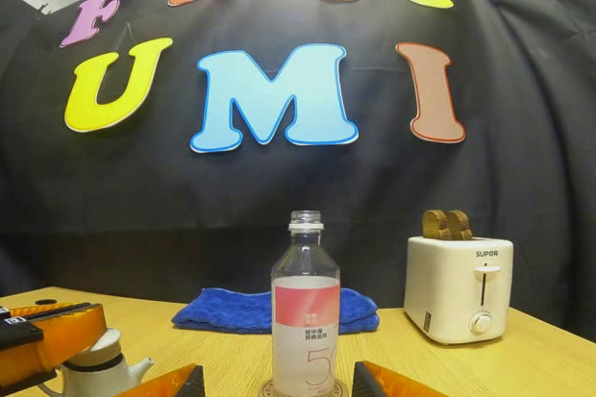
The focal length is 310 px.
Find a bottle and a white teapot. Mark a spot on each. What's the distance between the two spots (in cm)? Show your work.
Bottle: at (307, 270), depth ≈ 24.6 cm
White teapot: at (97, 376), depth ≈ 18.9 cm
Difference across the image ≈ 19.1 cm
Depth difference = 24.6 - 18.9 = 5.7 cm
Distance = √(difference across the image² + depth difference²) = √(19.1² + 5.7²) = 19.9 cm
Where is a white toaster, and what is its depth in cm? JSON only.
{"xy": [460, 270], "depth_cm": 35.2}
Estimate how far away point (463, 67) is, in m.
0.564
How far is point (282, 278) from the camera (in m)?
0.252
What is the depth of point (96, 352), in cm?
19.3
